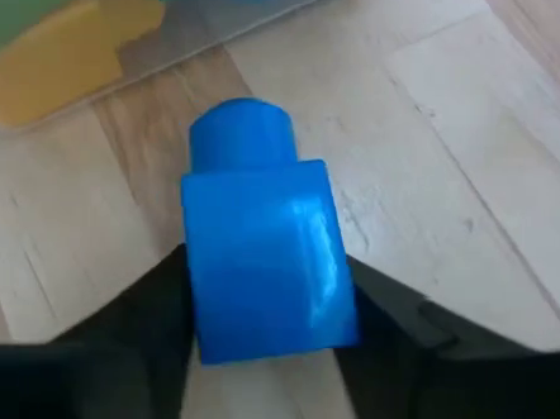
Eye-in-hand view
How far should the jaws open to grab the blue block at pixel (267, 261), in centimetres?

3.2 cm

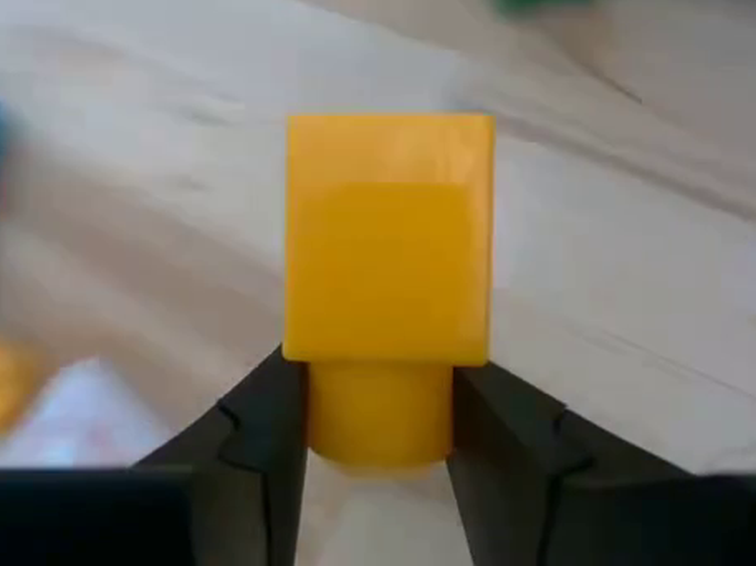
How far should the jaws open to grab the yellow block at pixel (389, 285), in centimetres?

3.2 cm

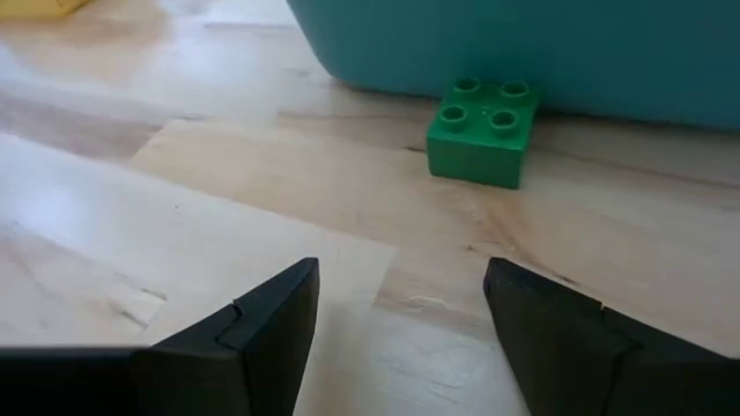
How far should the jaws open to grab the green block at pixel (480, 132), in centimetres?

3.2 cm

